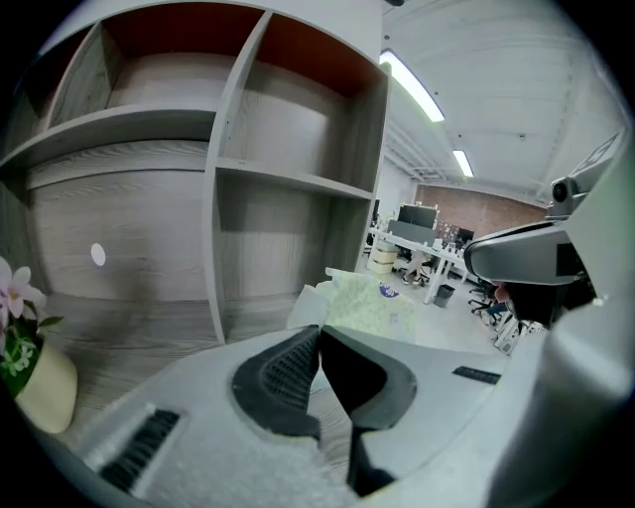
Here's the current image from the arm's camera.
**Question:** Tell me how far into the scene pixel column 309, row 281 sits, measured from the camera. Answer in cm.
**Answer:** 41.5 cm.

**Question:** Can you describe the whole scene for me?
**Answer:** A gripper with dark fingers is in front of a mostly empty greyish wooden shelving unit, with a pink flower in a pale pot on the left and a light green, crinkled item near the middle. Behind it is an office with white desks, monitors, chairs, a brick wall and bright ceiling lights. Part of another machine can be seen on the right.

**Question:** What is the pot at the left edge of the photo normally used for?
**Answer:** It is normally used for holding a plant or flowers.

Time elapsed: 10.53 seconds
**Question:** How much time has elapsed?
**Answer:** 10.53 seconds have elapsed.

